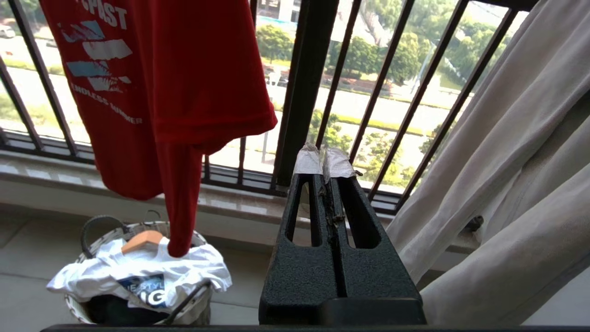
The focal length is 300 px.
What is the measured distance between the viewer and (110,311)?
2.472 feet

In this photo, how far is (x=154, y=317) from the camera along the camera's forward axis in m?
0.741

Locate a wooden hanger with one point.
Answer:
[143,240]

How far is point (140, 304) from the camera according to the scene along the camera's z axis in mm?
752
